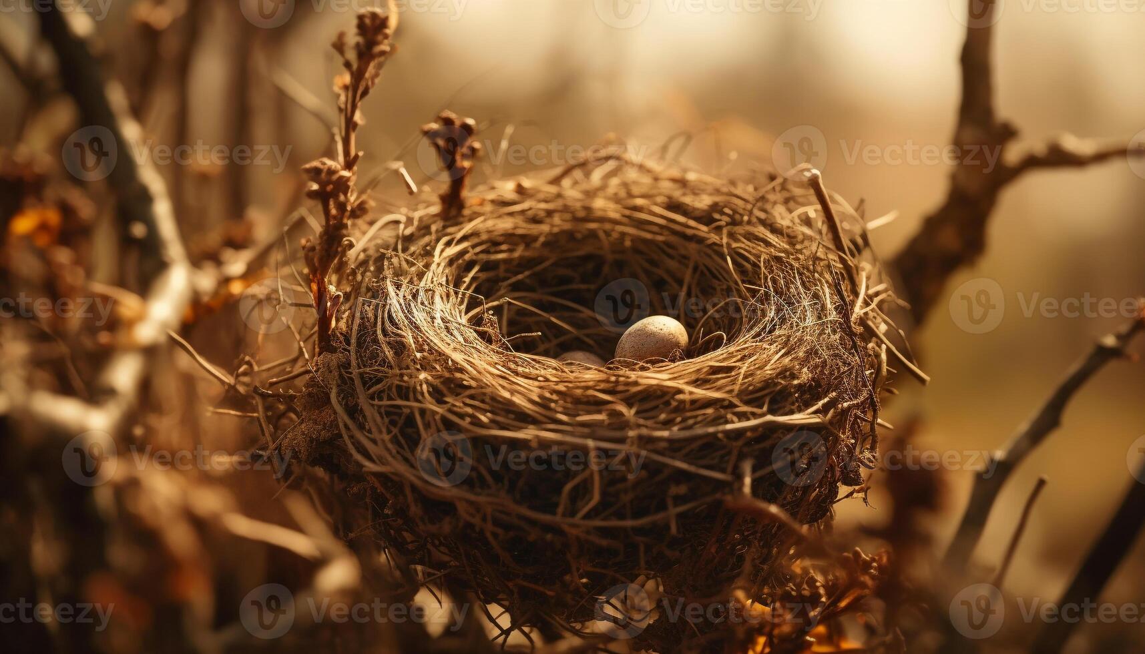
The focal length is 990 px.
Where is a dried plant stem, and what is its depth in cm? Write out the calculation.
Pixel: (344, 171)
Opposite edges: (316, 353), (371, 9)
Span in the image = √((371 - 316)² + (353 - 9)²) = 348 px
Physical span ≈ 7.1 cm
Depth = focal length × physical span / span in the image = 990 × 7.1 / 348 = 20.2 cm
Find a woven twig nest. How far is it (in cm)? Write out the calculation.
Pixel: (609, 431)
Opposite edges: (284, 444), (888, 325)
Span in the image = √((888 - 284)² + (444 - 325)²) = 616 px
Physical span ≈ 13.3 cm
Depth = focal length × physical span / span in the image = 990 × 13.3 / 616 = 21.4 cm
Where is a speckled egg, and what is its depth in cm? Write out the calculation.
Pixel: (653, 339)
Opposite edges: (616, 348), (687, 331)
Span in the image = √((687 - 616)² + (348 - 331)²) = 73 px
Physical span ≈ 1.9 cm
Depth = focal length × physical span / span in the image = 990 × 1.9 / 73 = 25.8 cm
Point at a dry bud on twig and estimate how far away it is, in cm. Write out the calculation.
Pixel: (453, 155)
Opposite edges: (451, 111), (456, 212)
Span in the image = √((456 - 451)² + (212 - 111)²) = 101 px
Physical span ≈ 2.5 cm
Depth = focal length × physical span / span in the image = 990 × 2.5 / 101 = 24.5 cm
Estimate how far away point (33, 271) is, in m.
0.27
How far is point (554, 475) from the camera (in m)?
0.20
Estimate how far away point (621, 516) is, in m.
0.20
